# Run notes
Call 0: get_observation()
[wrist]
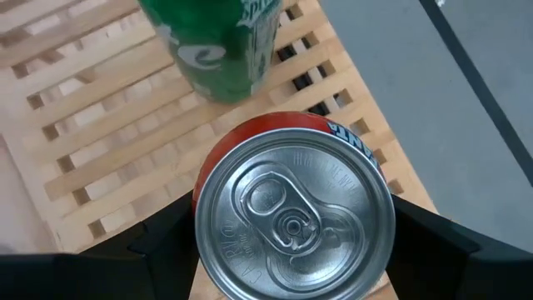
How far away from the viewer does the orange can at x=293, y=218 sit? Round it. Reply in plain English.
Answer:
Roughly 3 inches.
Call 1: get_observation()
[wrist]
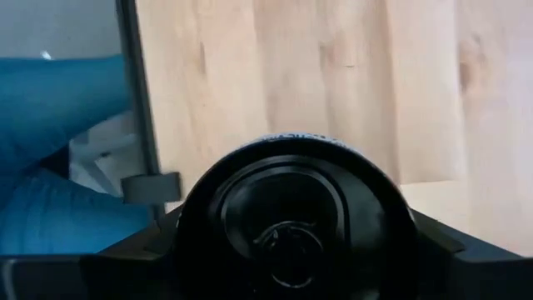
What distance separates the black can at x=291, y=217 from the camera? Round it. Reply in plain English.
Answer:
Somewhere near 3 inches.
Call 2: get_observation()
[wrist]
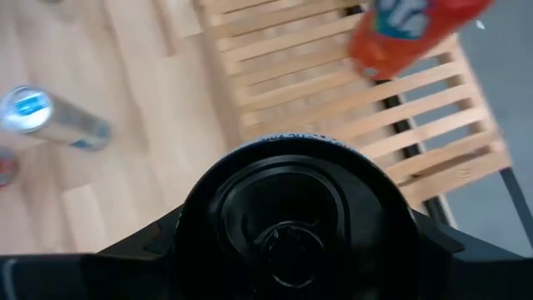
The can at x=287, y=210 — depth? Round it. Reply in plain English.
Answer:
About 3 inches from the camera.
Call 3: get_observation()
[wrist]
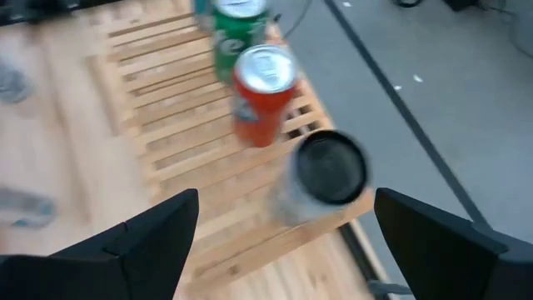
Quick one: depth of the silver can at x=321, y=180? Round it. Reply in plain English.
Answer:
Close to 7 inches.
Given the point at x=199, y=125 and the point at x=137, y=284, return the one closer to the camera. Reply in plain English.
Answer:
The point at x=137, y=284, it seems.
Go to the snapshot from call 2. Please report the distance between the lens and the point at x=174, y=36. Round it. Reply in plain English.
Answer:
Roughly 17 inches from the viewpoint.
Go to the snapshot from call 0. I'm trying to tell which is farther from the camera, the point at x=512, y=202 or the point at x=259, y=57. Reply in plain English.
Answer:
The point at x=512, y=202, I'd say.
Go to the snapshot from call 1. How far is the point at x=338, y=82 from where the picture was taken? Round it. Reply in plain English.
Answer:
It's roughly 8 inches from the lens.
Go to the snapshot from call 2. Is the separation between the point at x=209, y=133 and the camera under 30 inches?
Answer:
yes
